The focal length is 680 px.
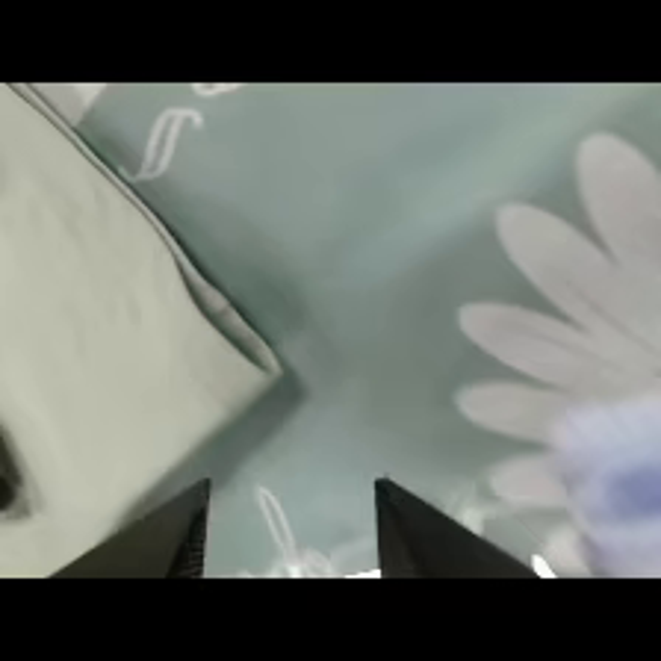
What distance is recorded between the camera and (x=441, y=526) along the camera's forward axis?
157 mm

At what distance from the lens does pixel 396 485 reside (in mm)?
186

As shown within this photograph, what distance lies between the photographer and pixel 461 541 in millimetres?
149

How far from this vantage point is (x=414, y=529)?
0.159 metres
